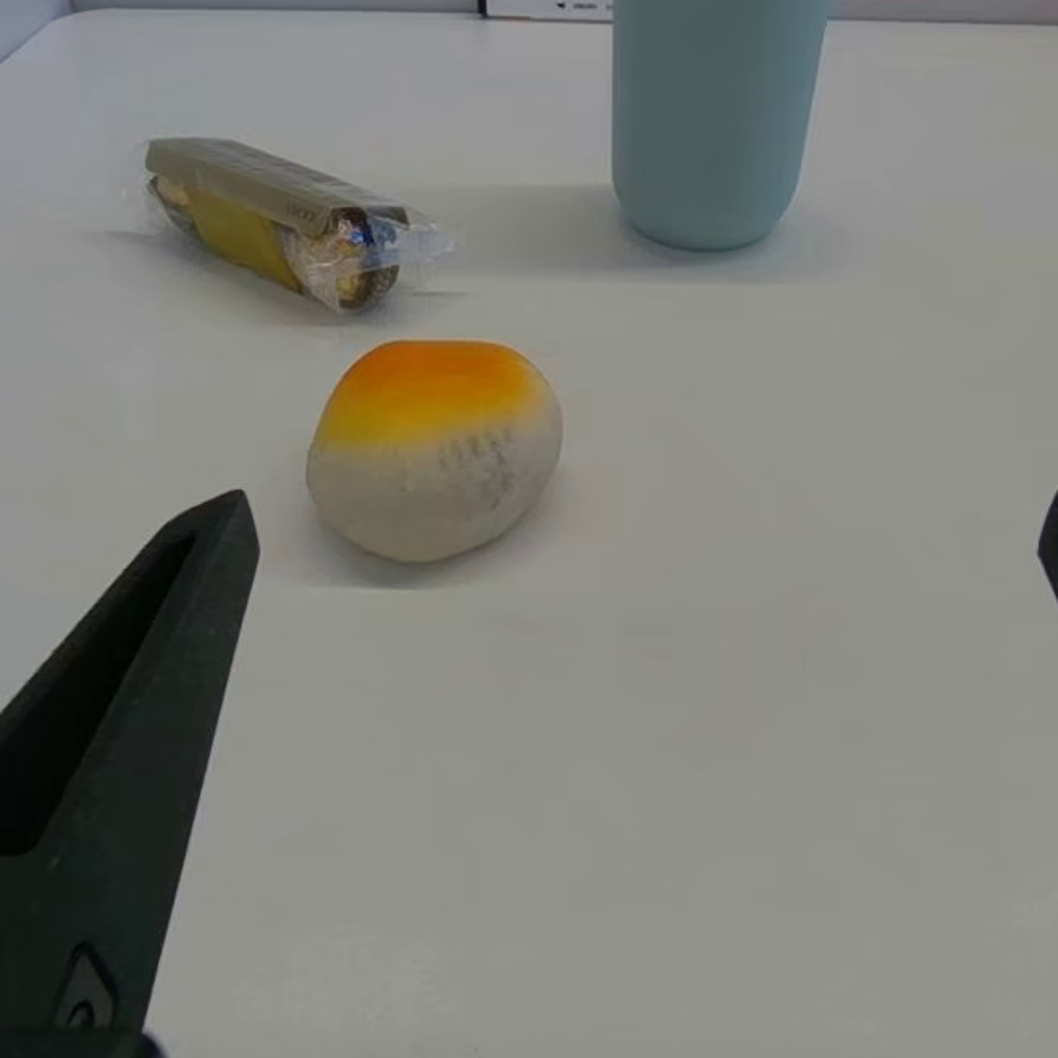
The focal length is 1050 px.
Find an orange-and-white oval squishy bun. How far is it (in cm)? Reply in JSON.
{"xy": [435, 448], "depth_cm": 24.0}
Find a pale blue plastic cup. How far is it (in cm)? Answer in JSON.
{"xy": [716, 33], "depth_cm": 32.0}
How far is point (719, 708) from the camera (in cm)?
22.4
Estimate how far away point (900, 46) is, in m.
0.552
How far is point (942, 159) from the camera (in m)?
0.445
